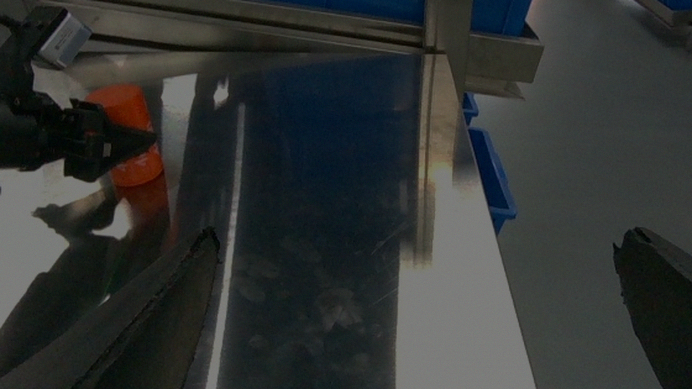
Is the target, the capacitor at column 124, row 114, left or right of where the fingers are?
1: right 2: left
2: left
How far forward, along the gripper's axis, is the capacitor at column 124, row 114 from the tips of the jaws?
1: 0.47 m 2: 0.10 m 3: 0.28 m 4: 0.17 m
3: 0.28 m
